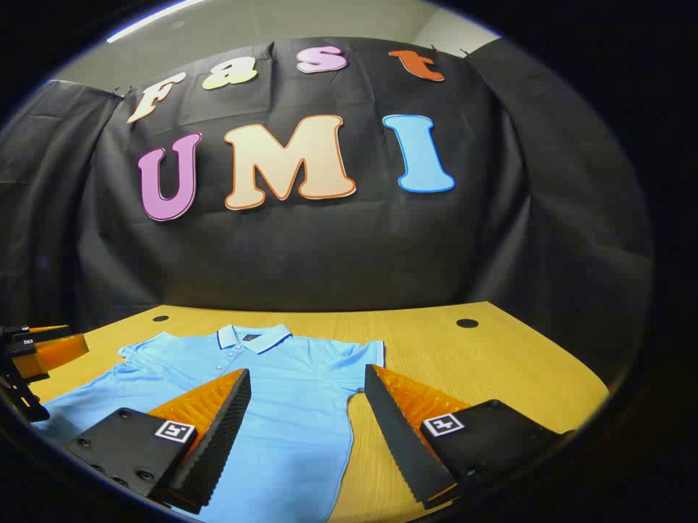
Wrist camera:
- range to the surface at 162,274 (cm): 58.6
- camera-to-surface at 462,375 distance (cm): 29.4
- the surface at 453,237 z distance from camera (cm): 60.9
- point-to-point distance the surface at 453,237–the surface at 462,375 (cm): 43.1
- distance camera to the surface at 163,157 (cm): 50.3
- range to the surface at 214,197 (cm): 56.1
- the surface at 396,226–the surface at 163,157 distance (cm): 76.4
